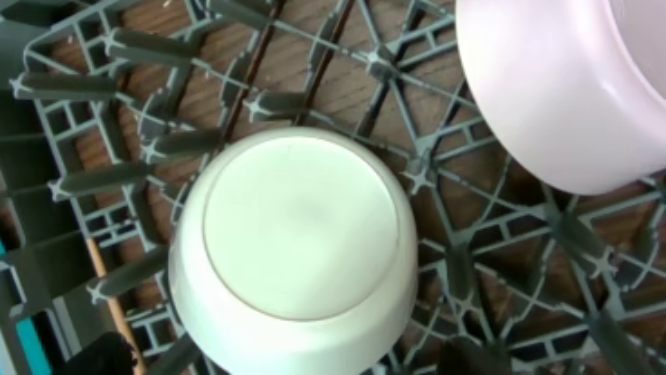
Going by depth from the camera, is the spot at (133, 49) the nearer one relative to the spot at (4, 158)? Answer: yes
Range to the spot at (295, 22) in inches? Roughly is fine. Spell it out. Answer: thirteen inches
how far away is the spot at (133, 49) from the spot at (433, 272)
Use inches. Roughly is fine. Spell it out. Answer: seven inches
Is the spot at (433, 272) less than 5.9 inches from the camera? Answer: no
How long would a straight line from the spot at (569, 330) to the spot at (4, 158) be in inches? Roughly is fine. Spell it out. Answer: twelve inches
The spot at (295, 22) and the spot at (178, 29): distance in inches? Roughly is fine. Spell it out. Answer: three inches
